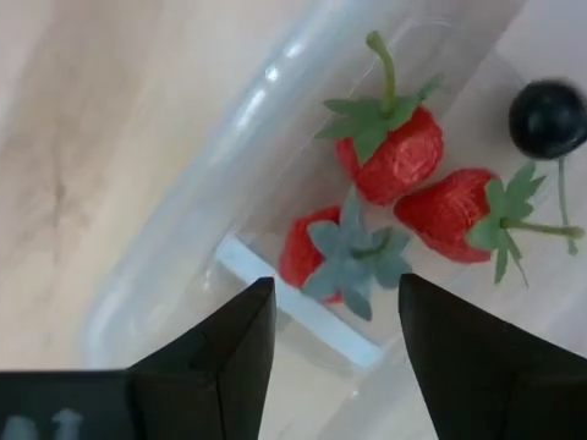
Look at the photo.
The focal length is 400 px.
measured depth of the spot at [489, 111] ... 0.14 m
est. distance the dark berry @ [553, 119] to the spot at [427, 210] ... 0.05 m
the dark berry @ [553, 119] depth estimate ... 0.12 m
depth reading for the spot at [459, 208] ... 0.12 m
